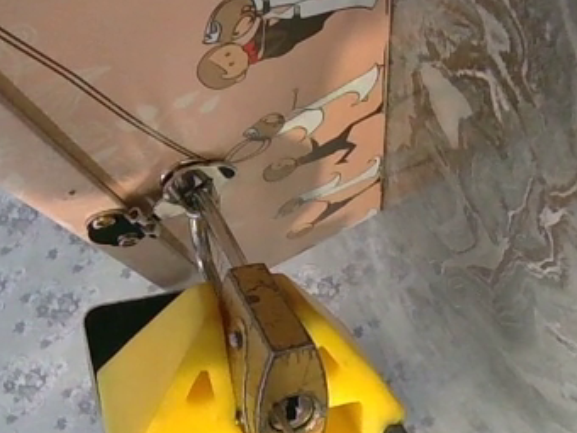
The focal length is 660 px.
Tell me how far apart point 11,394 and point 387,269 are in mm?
545

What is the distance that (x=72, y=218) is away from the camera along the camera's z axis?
15.3 cm

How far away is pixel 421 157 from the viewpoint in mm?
175

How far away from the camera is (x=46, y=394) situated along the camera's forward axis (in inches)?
28.13

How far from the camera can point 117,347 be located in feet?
0.672

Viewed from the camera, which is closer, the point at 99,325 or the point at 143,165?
the point at 143,165

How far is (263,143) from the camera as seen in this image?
16.5 centimetres

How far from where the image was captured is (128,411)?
0.123 m

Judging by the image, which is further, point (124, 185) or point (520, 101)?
point (124, 185)

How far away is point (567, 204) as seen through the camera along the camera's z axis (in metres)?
0.103

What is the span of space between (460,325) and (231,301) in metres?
0.134

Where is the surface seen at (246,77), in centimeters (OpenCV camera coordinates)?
(-0.8, -2.8, 13.9)

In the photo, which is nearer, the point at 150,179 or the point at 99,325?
the point at 150,179

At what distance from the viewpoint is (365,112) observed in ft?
0.588

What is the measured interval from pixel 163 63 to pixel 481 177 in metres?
0.067

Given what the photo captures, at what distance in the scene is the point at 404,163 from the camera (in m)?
0.197

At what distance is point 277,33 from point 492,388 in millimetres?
154

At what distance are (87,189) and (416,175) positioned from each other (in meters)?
0.090

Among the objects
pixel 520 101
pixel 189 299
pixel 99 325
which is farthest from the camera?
pixel 99 325

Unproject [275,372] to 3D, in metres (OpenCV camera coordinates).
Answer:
(-0.002, 0.025, 0.104)

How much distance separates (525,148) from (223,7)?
5.7cm

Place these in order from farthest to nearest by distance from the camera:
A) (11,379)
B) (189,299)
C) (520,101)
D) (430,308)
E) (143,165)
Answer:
(11,379)
(430,308)
(143,165)
(189,299)
(520,101)

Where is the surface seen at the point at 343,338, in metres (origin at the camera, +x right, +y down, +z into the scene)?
(0.011, 0.024, 0.126)
